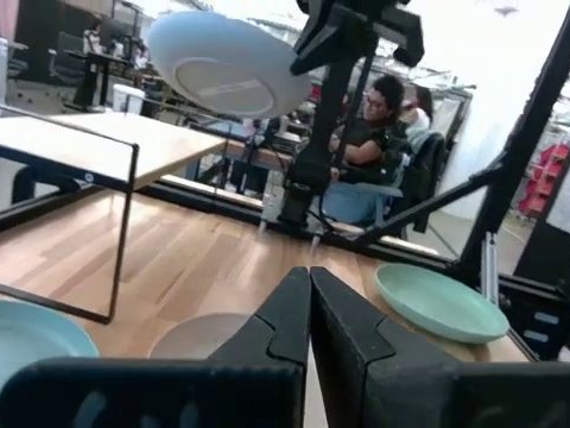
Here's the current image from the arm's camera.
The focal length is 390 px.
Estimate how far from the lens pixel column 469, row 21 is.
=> That's 169 inches.
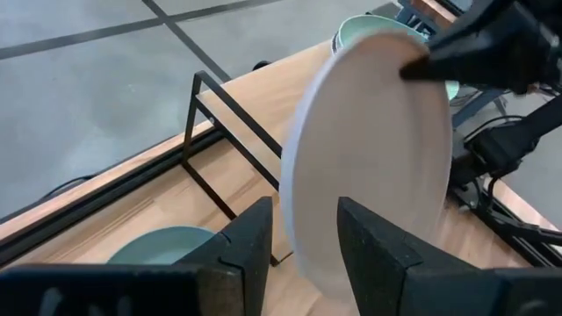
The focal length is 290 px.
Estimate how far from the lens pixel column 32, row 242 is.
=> That's 12 inches.
